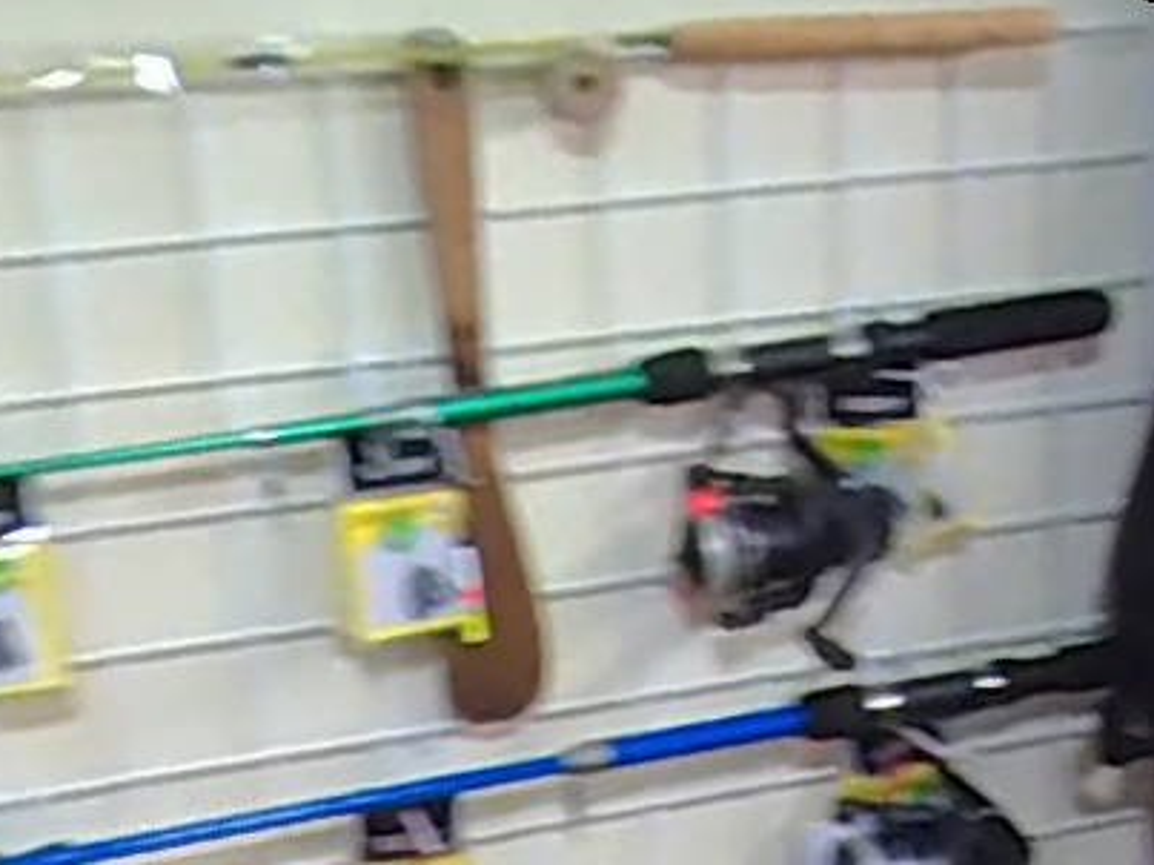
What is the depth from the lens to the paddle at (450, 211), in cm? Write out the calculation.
Edges: (454, 64), (500, 722)
True span parallel to the image plane: about 29.3 cm
Span in the image = sqrt((500 - 454)^2 + (722 - 64)^2) = 660 px
Focal length: about 1640 px
Depth = focal length * true span / span in the image = 1640 * 29.3 / 660 = 72.8 cm
